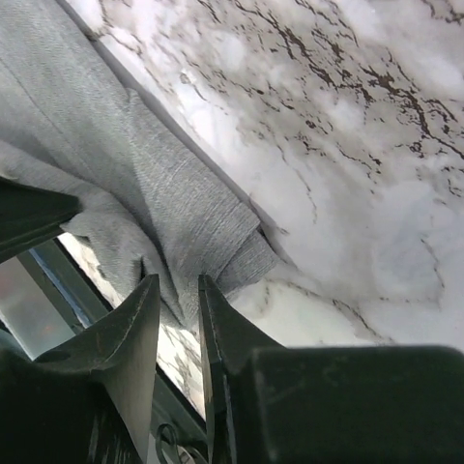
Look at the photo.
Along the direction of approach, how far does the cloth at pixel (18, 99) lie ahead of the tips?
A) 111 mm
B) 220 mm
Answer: A)
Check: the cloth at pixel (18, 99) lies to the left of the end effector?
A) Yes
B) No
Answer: A)
